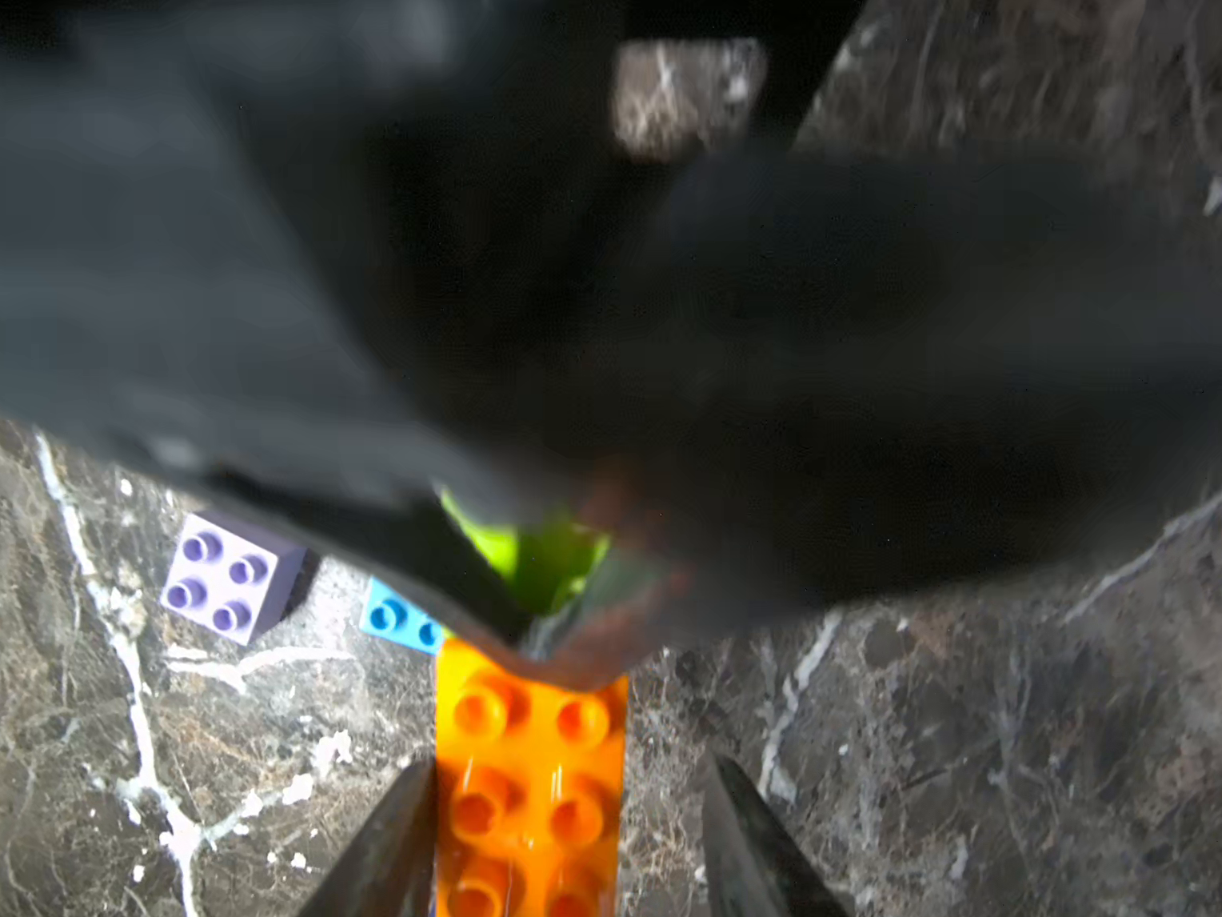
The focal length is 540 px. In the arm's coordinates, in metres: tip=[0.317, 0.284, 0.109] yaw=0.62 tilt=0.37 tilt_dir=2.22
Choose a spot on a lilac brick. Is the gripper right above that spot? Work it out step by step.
Lilac brick: at (235, 566)
Spot straight below the gripper: (564, 786)
Error right in the picture ≈ -0.107 m
Error up in the picture ≈ 0.016 m
Picture right, in the arm's axes = (cos(yaw), sin(yaw)) = (cos(0.62), sin(0.62)) = (0.814, 0.581)
Picture up, in the arm's axes = (-sin(yaw), cos(yaw)) = (-0.581, 0.814)
Move = error right × picture right + error up × picture up = -0.107 × (0.814, 0.581) + 0.016 × (-0.581, 0.814) = (-0.096, -0.049) m
Target = tip + move = (0.317, 0.284) + (-0.096, -0.049) = (0.221, 0.235) m
Length of the move = √((-0.096)² + (-0.049)²) = 0.108 m
Lined up (within 0.02 m)? 0.108 ≥ 0.02, so no
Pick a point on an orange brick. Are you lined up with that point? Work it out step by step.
Orange brick: at (529, 742)
Spot straight below the gripper: (564, 786)
Error right in the picture ≈ -0.006 m
Error up in the picture ≈ 0.010 m
Picture right, in the arm's axes = (cos(yaw), sin(yaw)) = (cos(0.62), sin(0.62)) = (0.814, 0.581)
Picture up, in the arm's axes = (-sin(yaw), cos(yaw)) = (-0.581, 0.814)
Move = error right × picture right + error up × picture up = -0.006 × (0.814, 0.581) + 0.010 × (-0.581, 0.814) = (-0.011, 0.005) m
Target = tip + move = (0.317, 0.284) + (-0.011, 0.005) = (0.306, 0.289) m
Length of the move = √((-0.011)² + 0.005²) = 0.012 m
Lined up (within 0.02 m)? 0.012 < 0.02, so yes
